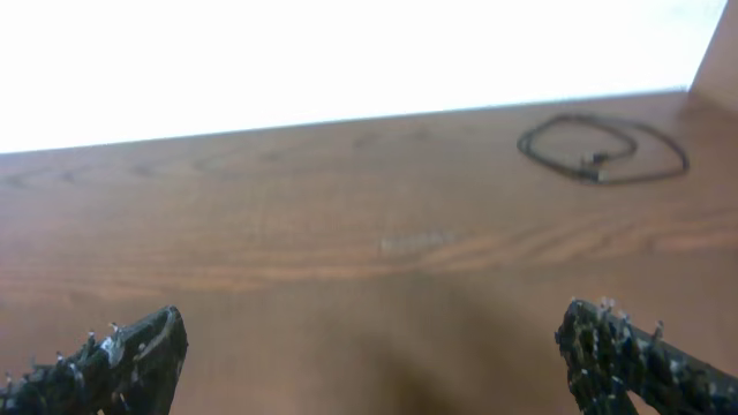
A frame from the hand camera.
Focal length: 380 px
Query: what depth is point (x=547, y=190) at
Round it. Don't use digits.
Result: Forty-four centimetres
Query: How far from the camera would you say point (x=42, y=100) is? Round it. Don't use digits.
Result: Fifty-nine centimetres
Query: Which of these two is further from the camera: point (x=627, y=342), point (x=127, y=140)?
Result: Point (x=127, y=140)
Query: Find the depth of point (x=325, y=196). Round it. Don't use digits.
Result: Forty-seven centimetres
